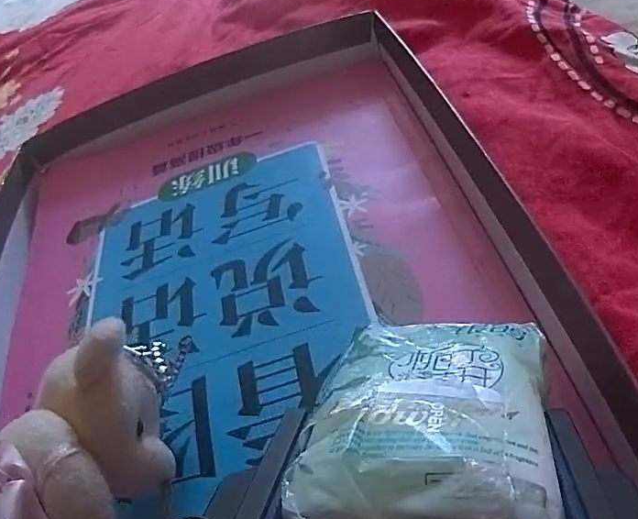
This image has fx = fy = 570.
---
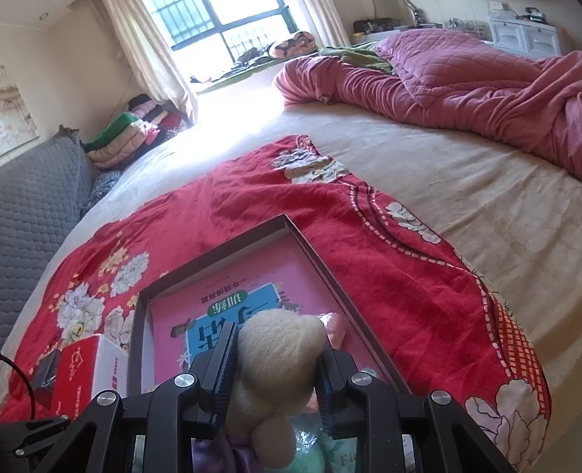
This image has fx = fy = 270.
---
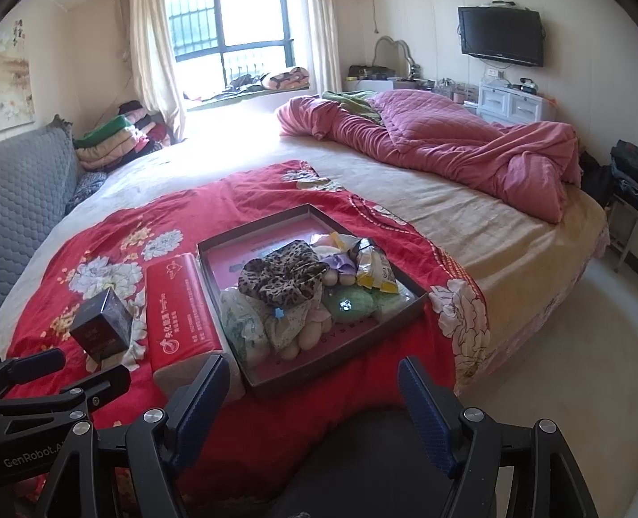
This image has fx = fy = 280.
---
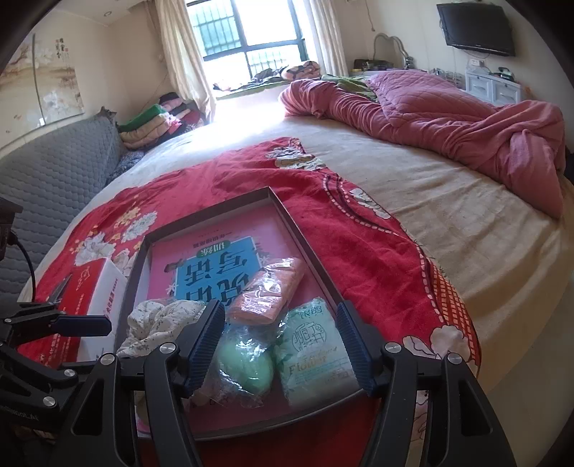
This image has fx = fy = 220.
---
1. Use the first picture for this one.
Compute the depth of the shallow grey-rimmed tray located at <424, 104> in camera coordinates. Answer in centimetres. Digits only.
24.2
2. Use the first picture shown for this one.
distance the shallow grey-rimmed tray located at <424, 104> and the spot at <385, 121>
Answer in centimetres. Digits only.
2.5
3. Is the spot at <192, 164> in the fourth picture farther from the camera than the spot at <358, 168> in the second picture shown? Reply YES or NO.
YES
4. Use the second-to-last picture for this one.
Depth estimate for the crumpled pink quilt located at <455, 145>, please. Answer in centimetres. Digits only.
69.7
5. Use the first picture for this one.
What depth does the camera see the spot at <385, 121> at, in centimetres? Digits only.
26.2
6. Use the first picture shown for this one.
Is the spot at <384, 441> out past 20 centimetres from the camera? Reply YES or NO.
NO
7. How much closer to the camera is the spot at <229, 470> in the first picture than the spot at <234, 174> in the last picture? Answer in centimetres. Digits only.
28.5
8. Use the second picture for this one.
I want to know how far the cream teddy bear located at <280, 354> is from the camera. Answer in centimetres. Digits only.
8.4
